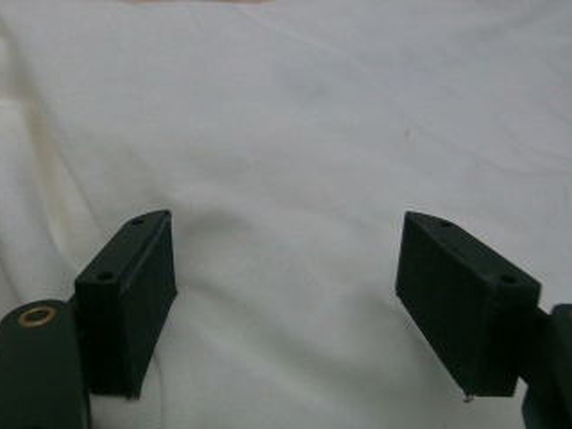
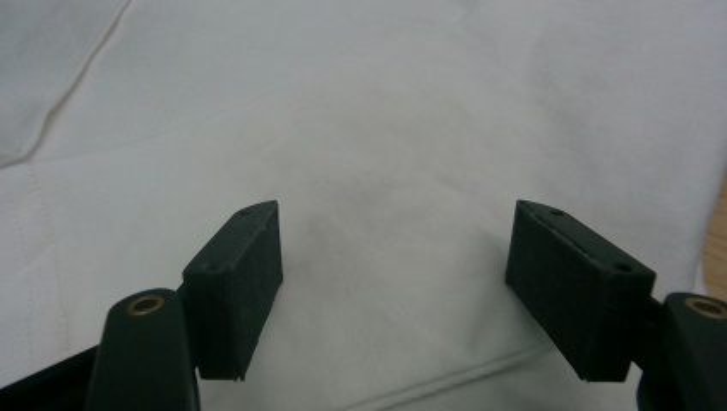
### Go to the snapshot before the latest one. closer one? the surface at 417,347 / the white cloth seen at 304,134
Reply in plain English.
Looking at the surface at 417,347 and the white cloth seen at 304,134, what sits nearer the lens is the surface at 417,347.

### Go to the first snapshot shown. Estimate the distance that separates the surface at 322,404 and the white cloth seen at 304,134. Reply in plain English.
Between the surface at 322,404 and the white cloth seen at 304,134, the distance is 95 mm.

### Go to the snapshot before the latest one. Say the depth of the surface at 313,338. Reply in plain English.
The range from the camera to the surface at 313,338 is 88 mm.

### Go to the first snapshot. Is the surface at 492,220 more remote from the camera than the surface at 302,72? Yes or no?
No.

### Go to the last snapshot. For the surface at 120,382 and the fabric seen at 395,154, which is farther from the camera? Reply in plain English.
In terms of distance to the camera, between the surface at 120,382 and the fabric seen at 395,154 the larger belongs to the fabric seen at 395,154.

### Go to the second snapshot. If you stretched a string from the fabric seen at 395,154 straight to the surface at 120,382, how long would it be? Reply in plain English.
The distance from the fabric seen at 395,154 to the surface at 120,382 is 99 mm.

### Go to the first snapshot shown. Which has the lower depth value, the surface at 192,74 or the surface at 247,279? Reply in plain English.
Depth-wise, of the surface at 192,74 and the surface at 247,279, the nearer is the surface at 247,279.

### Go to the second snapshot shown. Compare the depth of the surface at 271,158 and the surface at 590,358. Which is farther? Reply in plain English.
Comparing the surface at 590,358 and the surface at 271,158, the more distant object is the surface at 271,158.

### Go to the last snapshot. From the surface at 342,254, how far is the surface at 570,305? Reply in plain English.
From the surface at 342,254 to the surface at 570,305 it is 61 mm.

